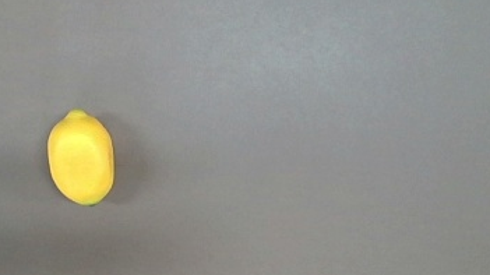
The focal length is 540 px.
Query: Report the depth value at the smooth oval yellow lemon located at (80,144). (in inches)
Result: 19.5
Query: What does the smooth oval yellow lemon located at (80,144) measure lengthwise, in inches?
Result: 3.5
Query: How wide does the smooth oval yellow lemon located at (80,144) measure, in inches?
Result: 2.4
